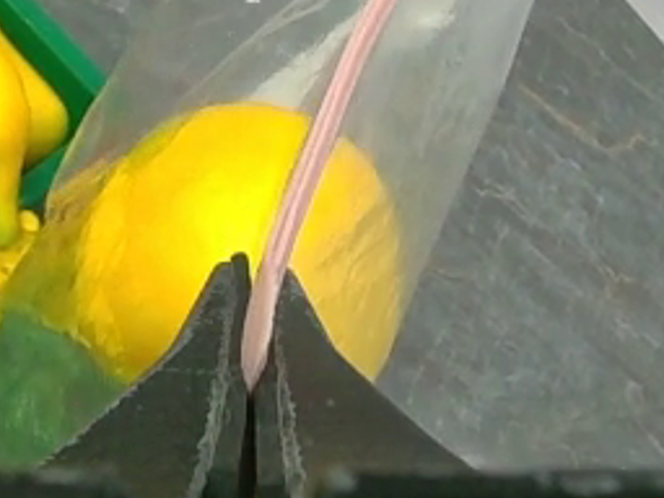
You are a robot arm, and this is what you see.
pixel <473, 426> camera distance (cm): 53.6
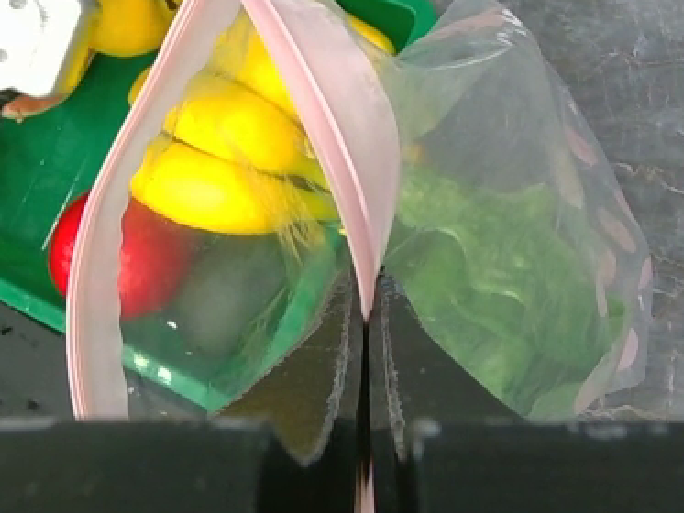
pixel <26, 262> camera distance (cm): 45.8
